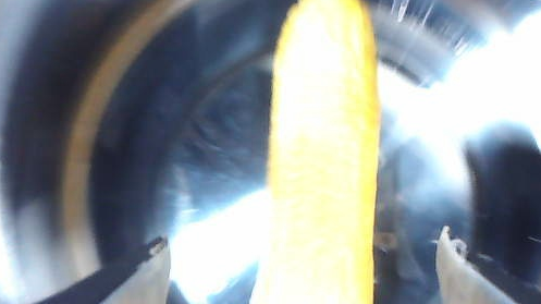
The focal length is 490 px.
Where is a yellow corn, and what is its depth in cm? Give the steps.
Position in the image: (320, 178)
Endpoints: (267, 176), (375, 187)
Apparent size = √((375 − 267)² + (187 − 176)²) = 109 px
Actual size ≈ 3.9 cm
Distance = focal length × actual size ÷ apparent size = 490 × 3.9 ÷ 109 = 17.5 cm
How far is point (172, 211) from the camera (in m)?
0.21
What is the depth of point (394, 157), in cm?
21.6
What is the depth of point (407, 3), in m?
0.22
